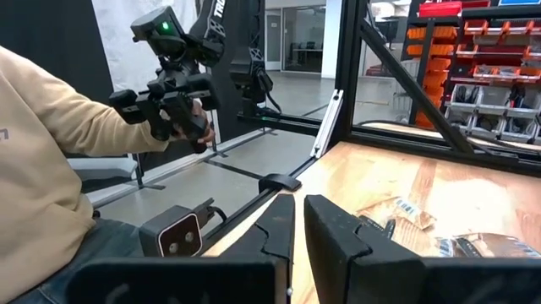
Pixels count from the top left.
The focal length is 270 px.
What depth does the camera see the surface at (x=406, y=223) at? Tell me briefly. 30.9 centimetres or so.
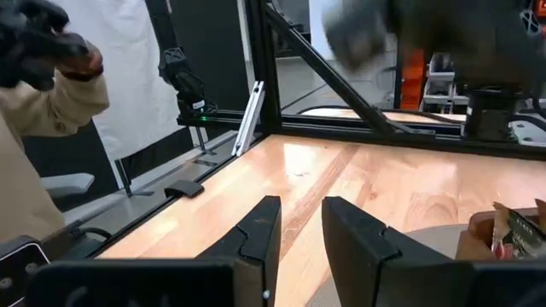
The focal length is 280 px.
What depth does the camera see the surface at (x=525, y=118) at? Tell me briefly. 38.0 centimetres or so.
